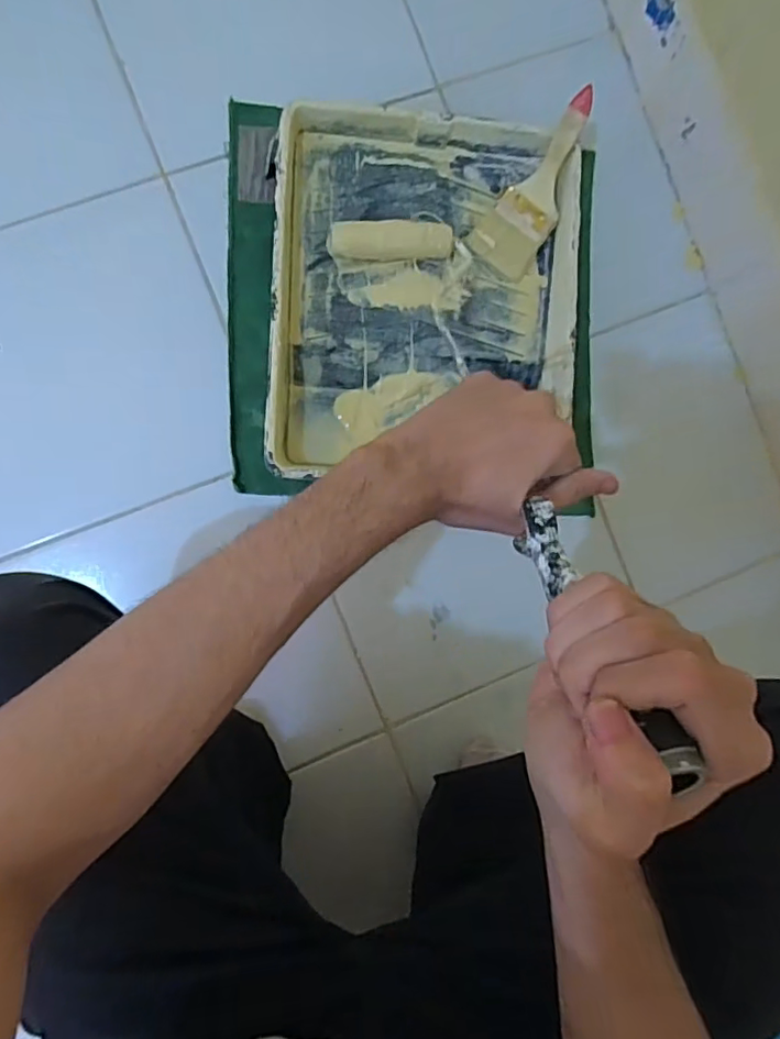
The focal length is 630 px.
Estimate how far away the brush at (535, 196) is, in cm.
58.7
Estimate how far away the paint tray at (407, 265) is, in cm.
60.3
